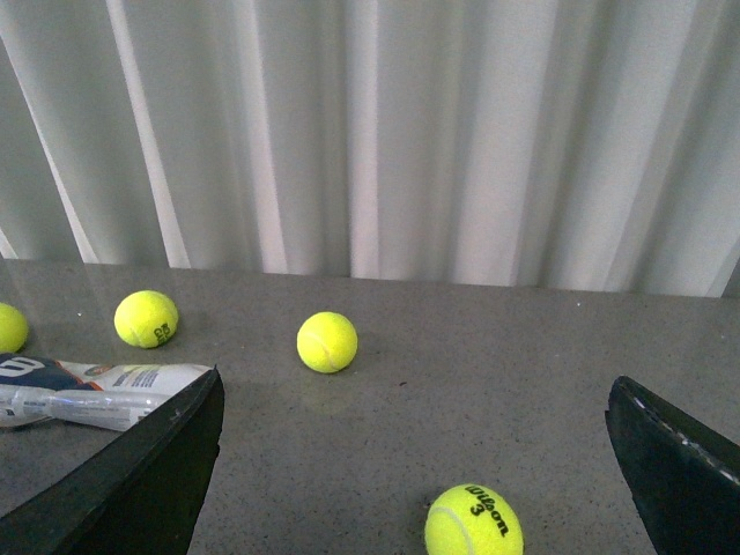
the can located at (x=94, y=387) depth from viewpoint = 15.5 inches
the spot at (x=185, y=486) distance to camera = 3.3 inches
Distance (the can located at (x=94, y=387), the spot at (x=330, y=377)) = 9.0 inches
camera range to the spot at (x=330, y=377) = 20.4 inches
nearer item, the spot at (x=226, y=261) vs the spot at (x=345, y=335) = The spot at (x=345, y=335)
